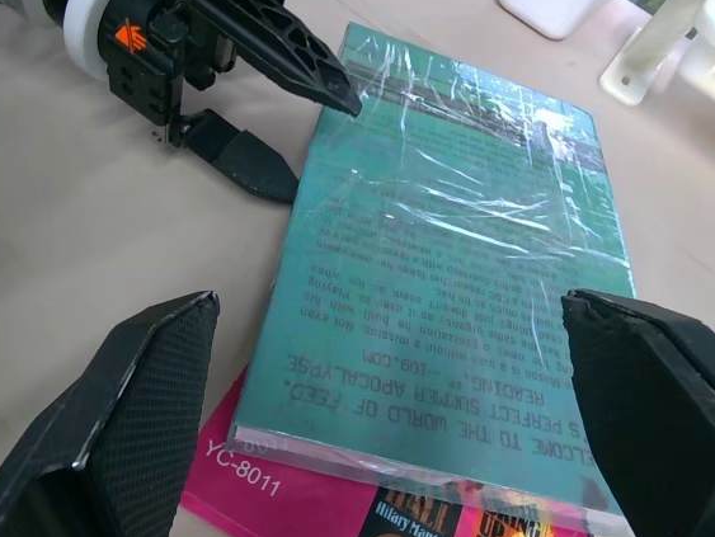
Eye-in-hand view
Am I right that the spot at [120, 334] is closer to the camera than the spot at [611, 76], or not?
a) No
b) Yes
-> b
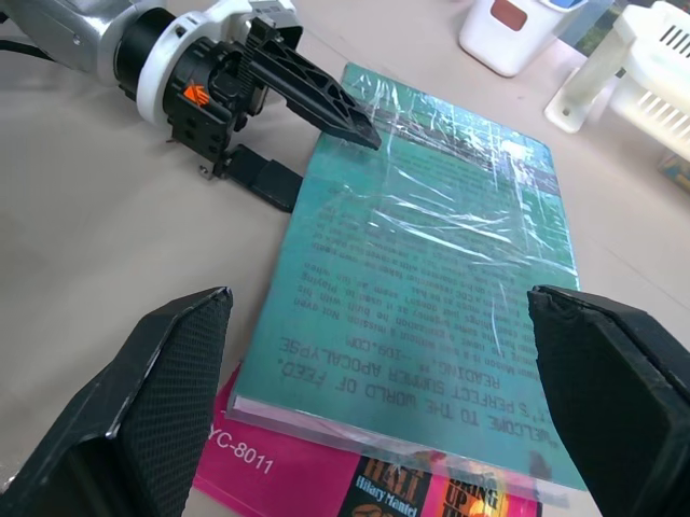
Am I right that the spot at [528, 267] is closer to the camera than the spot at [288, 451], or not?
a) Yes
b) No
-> b
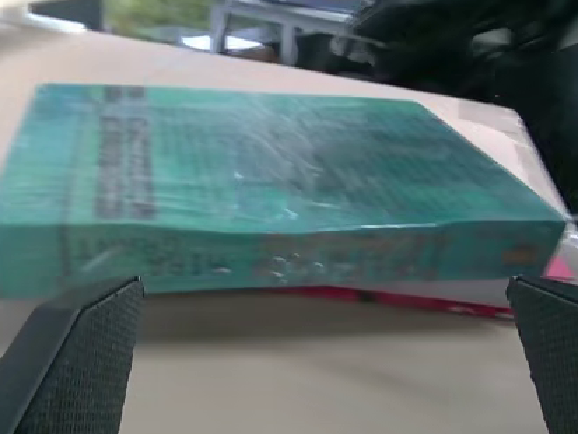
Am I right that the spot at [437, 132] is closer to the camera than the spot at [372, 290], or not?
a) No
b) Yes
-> a
